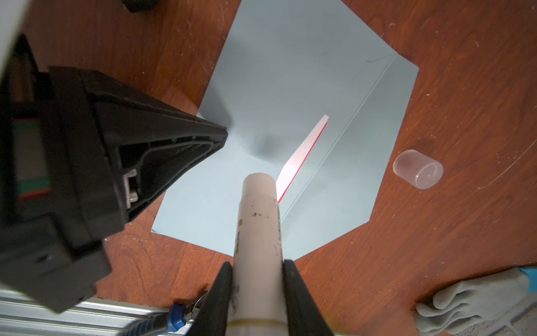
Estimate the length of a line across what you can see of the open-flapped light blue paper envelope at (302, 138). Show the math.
Real span: about 17.4 cm
Opposite edges: (202, 98), (385, 171)
Apparent span = sqrt((385 - 202)^2 + (171 - 98)^2) = 197 px
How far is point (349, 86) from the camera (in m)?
0.14
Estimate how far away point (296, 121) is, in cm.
14.9
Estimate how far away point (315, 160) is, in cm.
16.6
